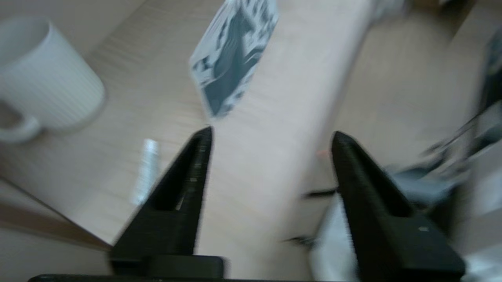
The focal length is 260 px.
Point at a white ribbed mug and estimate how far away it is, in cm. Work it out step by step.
Position in the image: (51, 85)
Edges: (52, 23), (52, 129)
Span in the image = 129 - 23 = 106 px
Real span ≈ 11.8 cm
Depth = focal length · real span / span in the image = 260 · 11.8 / 106 = 28.9 cm
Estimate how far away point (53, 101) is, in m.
0.28
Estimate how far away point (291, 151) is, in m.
0.27
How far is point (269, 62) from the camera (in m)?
0.33
